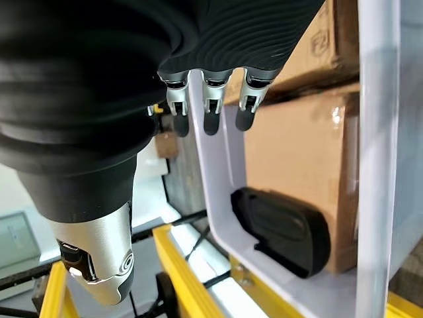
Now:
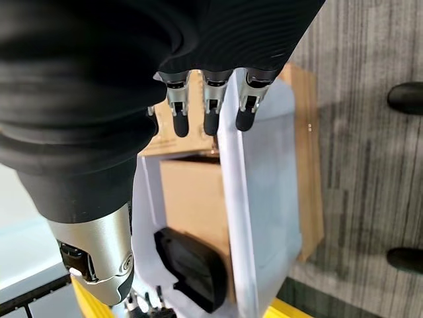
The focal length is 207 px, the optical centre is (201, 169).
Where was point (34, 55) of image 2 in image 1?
on the gripper
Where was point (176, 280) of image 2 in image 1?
[257, 241]
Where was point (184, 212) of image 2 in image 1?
[273, 167]
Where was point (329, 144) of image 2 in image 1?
out of view
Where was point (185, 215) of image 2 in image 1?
[275, 171]
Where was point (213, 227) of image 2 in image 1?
[316, 185]
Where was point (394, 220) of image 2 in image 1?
out of view
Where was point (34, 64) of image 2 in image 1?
on the gripper
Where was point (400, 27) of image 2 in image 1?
out of view
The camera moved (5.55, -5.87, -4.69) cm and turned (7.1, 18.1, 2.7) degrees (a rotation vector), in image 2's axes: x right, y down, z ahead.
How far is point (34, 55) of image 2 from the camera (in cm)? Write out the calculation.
Match in image 1: it moves with the camera, so can't triangulate
Estimated depth: about 4.2 cm
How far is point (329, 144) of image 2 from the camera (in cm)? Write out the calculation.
Match in image 1: out of view, so can't triangulate
Estimated depth: about 61.9 cm
